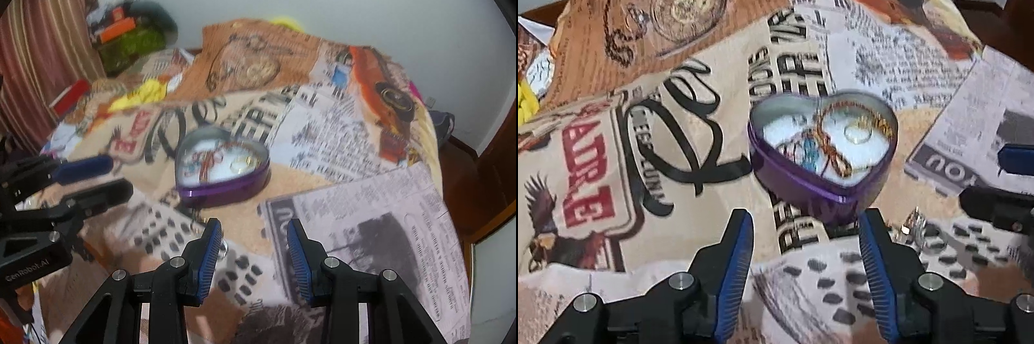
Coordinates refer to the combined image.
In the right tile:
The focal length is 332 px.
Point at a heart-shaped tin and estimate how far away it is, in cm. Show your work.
Pixel: (823, 149)
Endpoints: (754, 161), (894, 155)
Span in the image = √((894 - 754)² + (161 - 155)²) = 140 px
Actual span ≈ 8.6 cm
Depth = focal length · actual span / span in the image = 332 · 8.6 / 140 = 20.4 cm
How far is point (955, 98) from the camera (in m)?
0.298
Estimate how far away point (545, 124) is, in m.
0.275
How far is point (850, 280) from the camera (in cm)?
16.0
